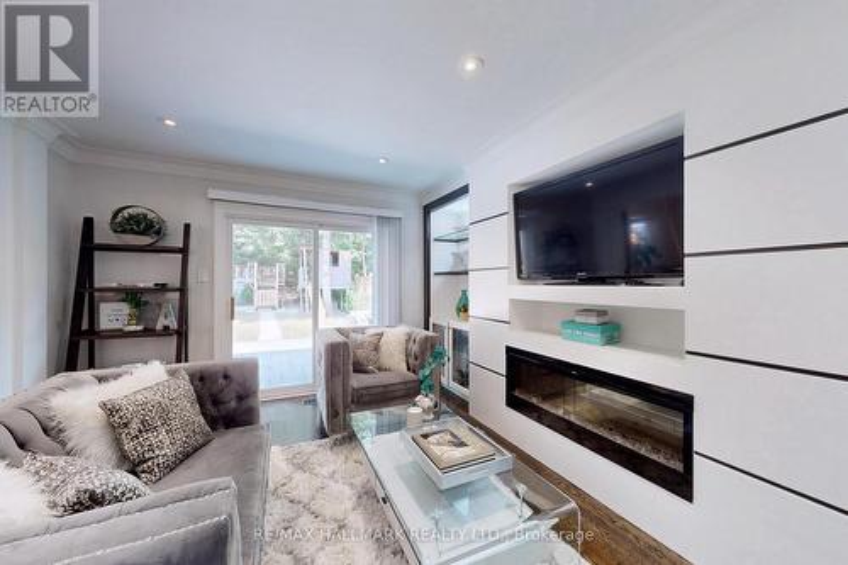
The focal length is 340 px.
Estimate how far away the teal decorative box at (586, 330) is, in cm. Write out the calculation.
Edges: (560, 330), (621, 334)
Physical span ≈ 37.1 cm
Span in pixels = √((621 − 560)² + (334 − 330)²) = 61 px
Distance from the camera = focal length × physical span ÷ span in pixels = 340 × 37.1 ÷ 61 = 206.8 cm
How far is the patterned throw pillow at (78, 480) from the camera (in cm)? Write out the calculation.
Edges: (33, 479), (149, 489)
Physical span ≈ 31.1 cm
Span in pixels = √((149 − 33)² + (489 − 479)²) = 116 px
Distance from the camera = focal length × physical span ÷ span in pixels = 340 × 31.1 ÷ 116 = 91.2 cm
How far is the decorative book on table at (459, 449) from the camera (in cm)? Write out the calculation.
Edges: (411, 435), (496, 453)
Physical span ≈ 40.9 cm
Span in pixels = √((496 − 411)² + (453 − 435)²) = 87 px
Distance from the camera = focal length × physical span ÷ span in pixels = 340 × 40.9 ÷ 87 = 159.8 cm
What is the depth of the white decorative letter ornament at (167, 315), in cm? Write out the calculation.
Edges: (166, 301), (166, 329)
Physical span ≈ 26.5 cm
Span in pixels = 329 − 301 = 28 px
Distance from the camera = focal length × physical span ÷ span in pixels = 340 × 26.5 ÷ 28 = 321.8 cm
